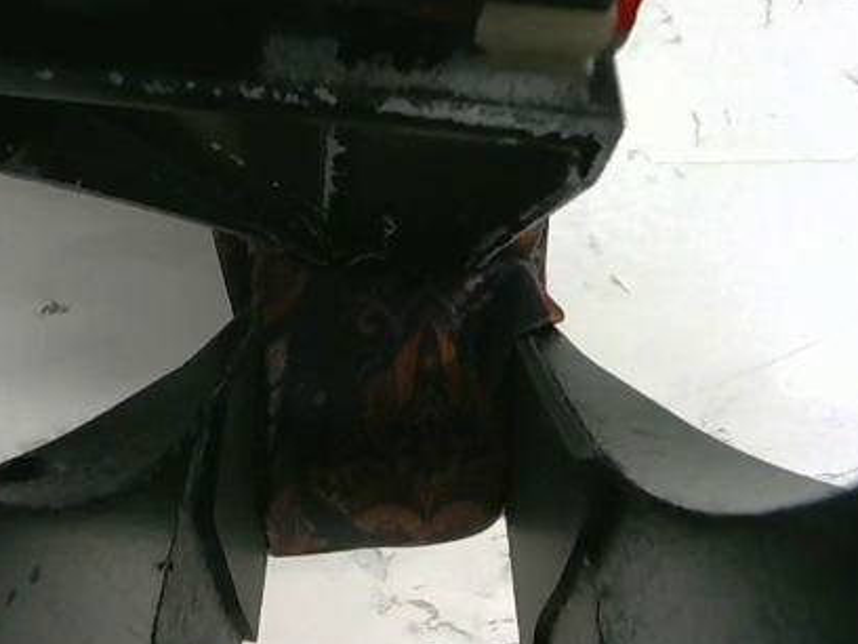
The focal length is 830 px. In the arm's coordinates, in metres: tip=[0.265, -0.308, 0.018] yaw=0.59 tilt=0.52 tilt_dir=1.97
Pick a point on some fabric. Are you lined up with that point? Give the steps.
Fabric: at (387, 365)
Spot straight below the gripper: (387, 304)
Error right in the picture ≈ -0.002 m
Error up in the picture ≈ 0.009 m (as if seen from straight overhead; perspective puts the point's pixel below the landing spot)
Picture right, in the arm's axes = (cos(yaw), sin(yaw)) = (cos(0.59), sin(0.59)) = (0.831, 0.556)
Picture up, in the arm's axes = (-sin(yaw), cos(yaw)) = (-0.556, 0.831)
Move = error right · picture right + error up · picture up = -0.002 · (0.831, 0.556) + 0.009 · (-0.556, 0.831) = (-0.007, 0.006) m
Target = tip + move = (0.265, -0.308) + (-0.007, 0.006) = (0.258, -0.302) m
Distance to move = √((-0.007)² + 0.006²) = 0.009 m
Lined up (within 0.02 m)? 0.009 < 0.02, so yes
